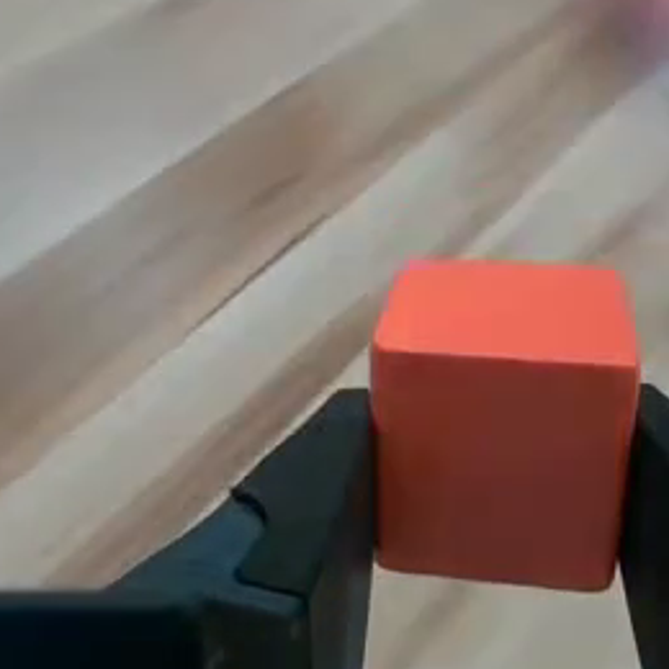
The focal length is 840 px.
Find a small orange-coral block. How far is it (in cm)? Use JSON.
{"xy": [503, 356], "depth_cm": 9.1}
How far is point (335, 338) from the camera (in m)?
0.29
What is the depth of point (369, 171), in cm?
30.0
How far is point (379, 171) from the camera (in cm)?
30.4
